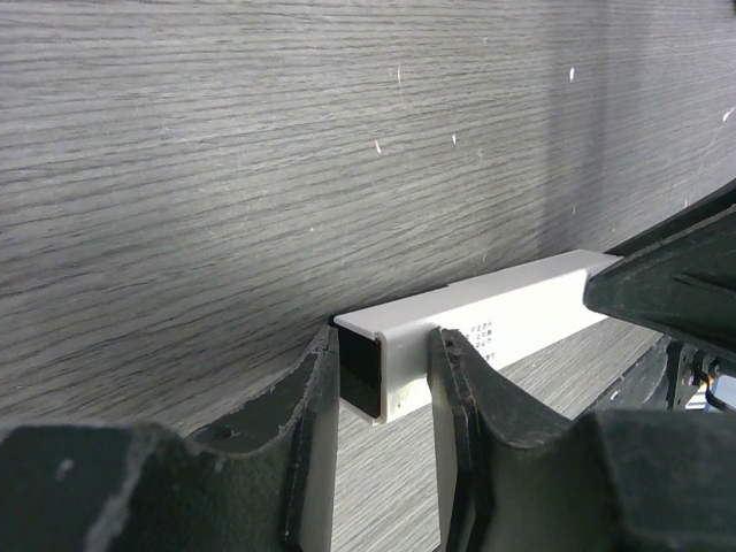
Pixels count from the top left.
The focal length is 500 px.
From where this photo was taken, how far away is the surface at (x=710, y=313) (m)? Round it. approx. 0.18 metres
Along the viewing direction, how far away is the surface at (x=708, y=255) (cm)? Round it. approx. 17 centimetres
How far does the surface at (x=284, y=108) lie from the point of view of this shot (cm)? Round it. approx. 13 centimetres
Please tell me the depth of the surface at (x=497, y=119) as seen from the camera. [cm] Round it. approx. 18 centimetres
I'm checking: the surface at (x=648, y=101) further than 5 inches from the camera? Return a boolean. true
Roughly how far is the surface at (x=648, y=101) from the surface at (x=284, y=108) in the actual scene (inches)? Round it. approx. 9 inches
